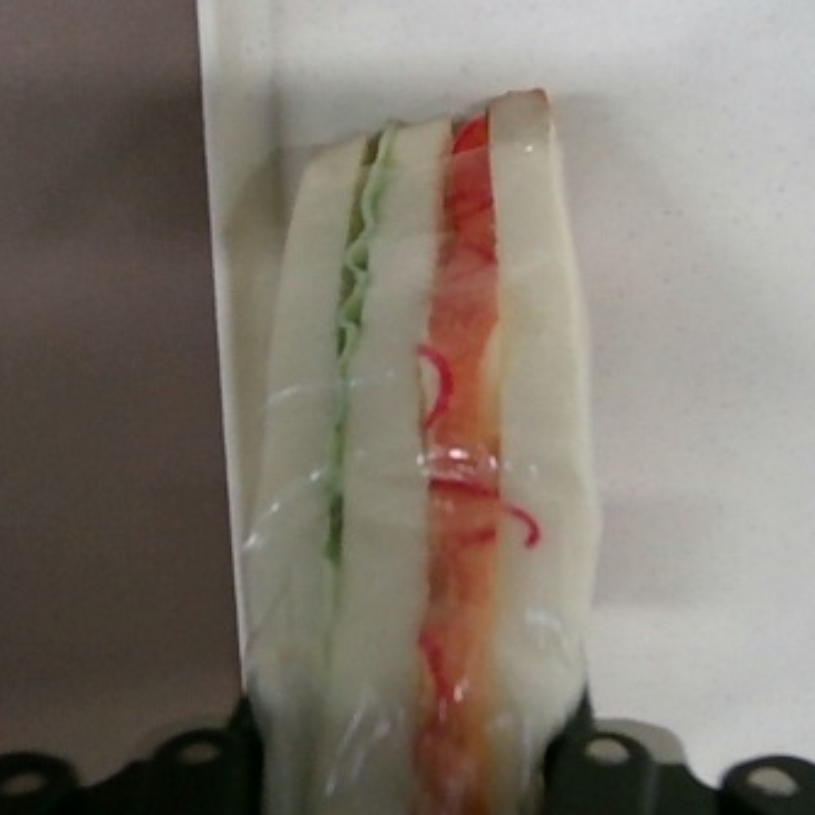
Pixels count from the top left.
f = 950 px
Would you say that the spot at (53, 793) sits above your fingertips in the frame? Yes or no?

No

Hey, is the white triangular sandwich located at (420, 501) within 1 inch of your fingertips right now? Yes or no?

No

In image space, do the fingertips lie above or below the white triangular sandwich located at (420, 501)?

Below

